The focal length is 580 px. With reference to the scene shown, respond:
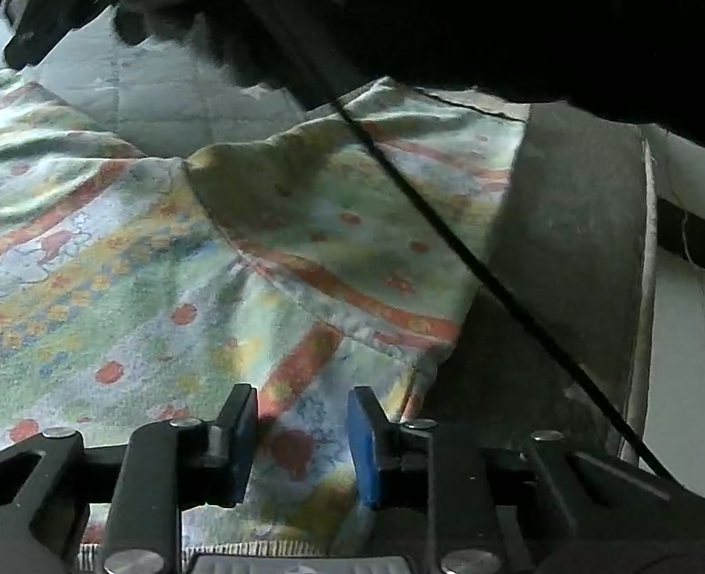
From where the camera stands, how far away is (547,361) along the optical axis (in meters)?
0.216

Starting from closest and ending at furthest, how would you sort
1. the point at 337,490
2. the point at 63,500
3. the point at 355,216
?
the point at 63,500 → the point at 337,490 → the point at 355,216

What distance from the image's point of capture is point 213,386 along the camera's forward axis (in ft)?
0.566

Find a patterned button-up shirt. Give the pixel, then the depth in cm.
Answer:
(52,274), 19.3 cm

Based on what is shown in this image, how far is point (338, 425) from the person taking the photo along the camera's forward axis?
0.561 feet

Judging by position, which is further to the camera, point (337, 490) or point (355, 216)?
point (355, 216)

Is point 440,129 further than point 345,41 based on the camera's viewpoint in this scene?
Yes

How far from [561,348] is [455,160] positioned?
0.140 meters

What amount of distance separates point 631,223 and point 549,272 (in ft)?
0.306

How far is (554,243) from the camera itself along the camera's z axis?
278mm

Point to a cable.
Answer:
[457, 248]

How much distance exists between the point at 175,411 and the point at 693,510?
0.140 meters

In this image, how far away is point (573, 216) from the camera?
0.302 m

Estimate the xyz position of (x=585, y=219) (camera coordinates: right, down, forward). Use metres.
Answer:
(0.130, -0.036, 0.301)

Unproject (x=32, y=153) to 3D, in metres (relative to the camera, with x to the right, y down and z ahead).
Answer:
(-0.157, -0.065, 0.247)

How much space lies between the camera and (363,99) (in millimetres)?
359

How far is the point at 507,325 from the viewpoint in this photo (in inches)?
8.90

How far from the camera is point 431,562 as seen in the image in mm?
64

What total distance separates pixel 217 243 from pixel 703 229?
1610 mm
